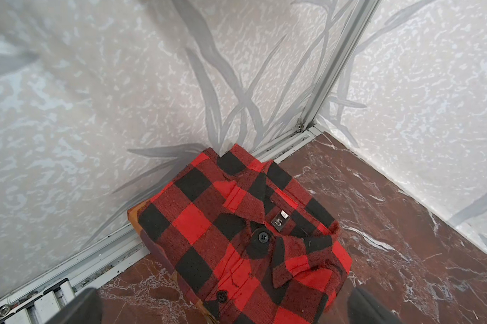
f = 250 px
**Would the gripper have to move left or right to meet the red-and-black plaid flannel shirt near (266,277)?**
Right.

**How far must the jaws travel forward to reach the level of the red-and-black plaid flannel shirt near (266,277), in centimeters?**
Approximately 14.2 centimetres.

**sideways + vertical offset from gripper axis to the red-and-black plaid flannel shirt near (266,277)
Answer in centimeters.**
5.2 centimetres right and 15.6 centimetres down.

